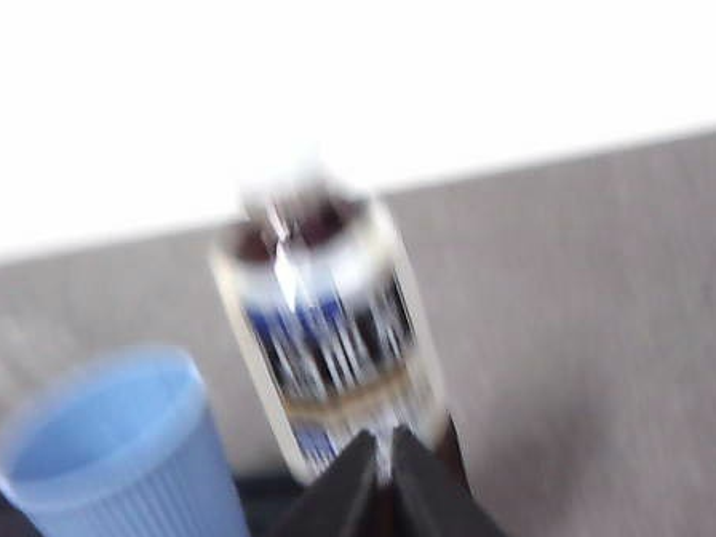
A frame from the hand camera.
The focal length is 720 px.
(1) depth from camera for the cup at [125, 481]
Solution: 25.7 centimeters.
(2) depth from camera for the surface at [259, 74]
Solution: 71.3 centimeters.
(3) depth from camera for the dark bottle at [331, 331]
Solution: 20.8 centimeters.
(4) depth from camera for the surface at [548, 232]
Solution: 57.0 centimeters.
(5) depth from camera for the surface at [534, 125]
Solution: 68.8 centimeters.
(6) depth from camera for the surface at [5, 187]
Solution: 82.9 centimeters.
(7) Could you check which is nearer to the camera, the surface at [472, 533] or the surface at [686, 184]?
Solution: The surface at [472, 533].
